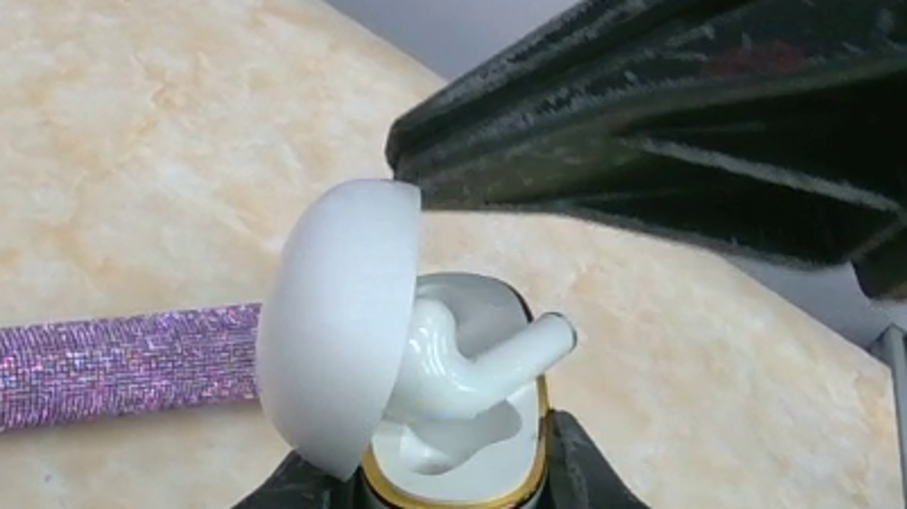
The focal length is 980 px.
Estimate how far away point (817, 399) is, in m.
0.680
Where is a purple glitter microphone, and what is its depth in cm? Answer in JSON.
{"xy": [71, 372], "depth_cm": 36.1}
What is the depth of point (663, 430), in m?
0.569
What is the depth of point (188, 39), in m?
0.635
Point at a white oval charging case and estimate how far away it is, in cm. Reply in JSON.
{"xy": [390, 349], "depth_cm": 10.4}
